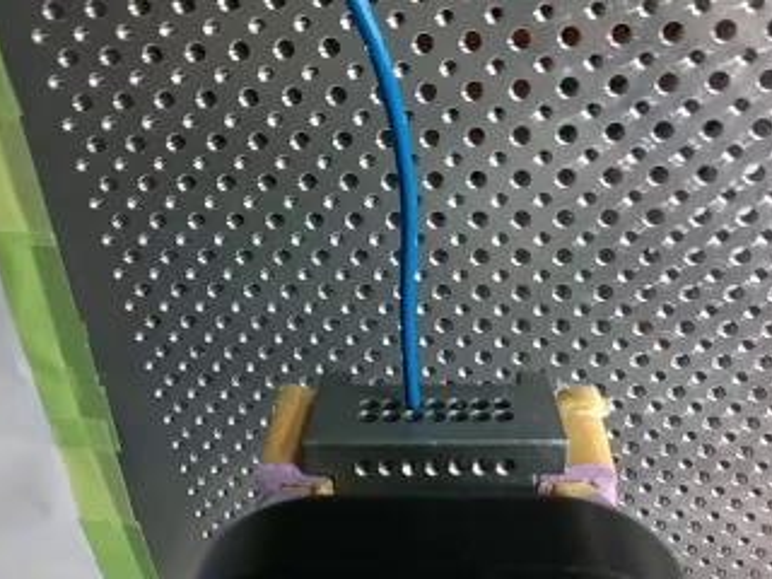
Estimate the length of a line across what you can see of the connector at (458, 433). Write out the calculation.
Actual size ≈ 4.0 cm
Edge pixels: (302, 433), (563, 433)
Size in pixels = 563 - 302 = 261 px
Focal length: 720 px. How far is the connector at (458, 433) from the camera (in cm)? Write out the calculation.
Distance = focal length × actual size / size in pixels = 720 × 4.0 / 261 = 11.0 cm
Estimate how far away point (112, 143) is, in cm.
34.6
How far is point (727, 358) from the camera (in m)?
0.373
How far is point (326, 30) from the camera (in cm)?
30.6
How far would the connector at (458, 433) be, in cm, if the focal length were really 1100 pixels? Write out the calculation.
Distance = focal length × actual size / size in pixels = 1100 × 4.0 / 261 = 16.9 cm
